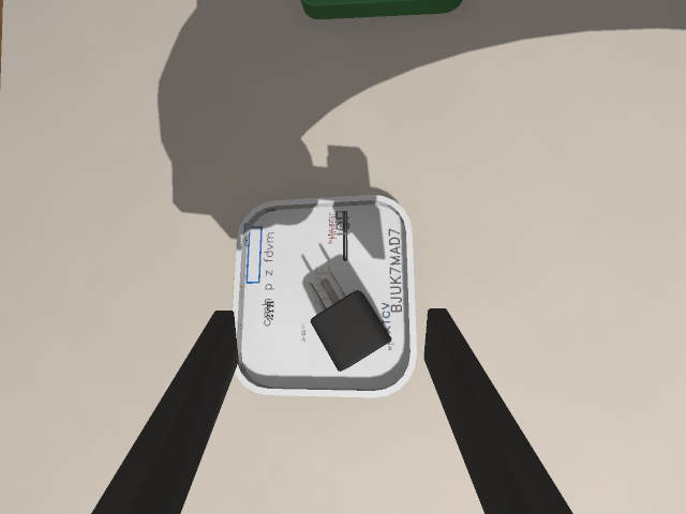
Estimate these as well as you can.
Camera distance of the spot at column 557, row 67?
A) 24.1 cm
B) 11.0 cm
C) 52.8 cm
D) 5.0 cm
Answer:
A
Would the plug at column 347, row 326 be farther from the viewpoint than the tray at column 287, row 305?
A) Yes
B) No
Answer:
B
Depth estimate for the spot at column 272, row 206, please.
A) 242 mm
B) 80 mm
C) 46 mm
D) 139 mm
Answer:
A
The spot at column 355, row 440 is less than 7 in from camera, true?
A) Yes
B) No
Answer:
B
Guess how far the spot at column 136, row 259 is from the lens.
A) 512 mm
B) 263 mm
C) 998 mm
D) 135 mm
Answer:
B
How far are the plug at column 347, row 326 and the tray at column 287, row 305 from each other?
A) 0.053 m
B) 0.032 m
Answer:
A
